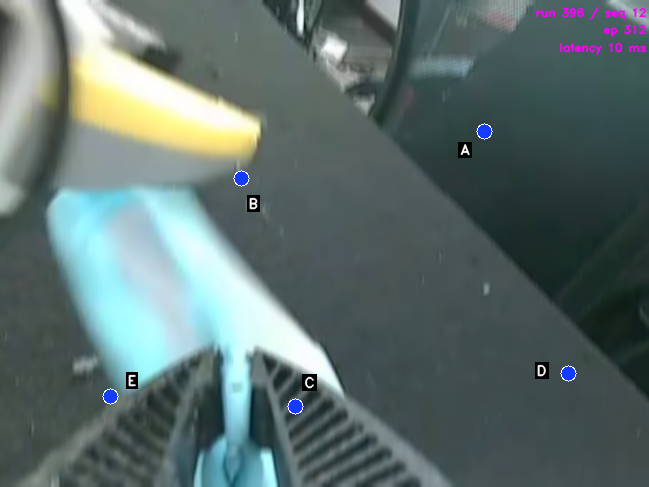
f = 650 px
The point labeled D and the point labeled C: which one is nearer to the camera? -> point labeled C
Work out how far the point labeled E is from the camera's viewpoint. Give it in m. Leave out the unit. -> 0.312
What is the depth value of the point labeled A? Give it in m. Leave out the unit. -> 0.763
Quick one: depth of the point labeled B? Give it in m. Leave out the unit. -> 0.471
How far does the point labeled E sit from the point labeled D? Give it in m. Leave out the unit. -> 0.312
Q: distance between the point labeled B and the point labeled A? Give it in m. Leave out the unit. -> 0.389
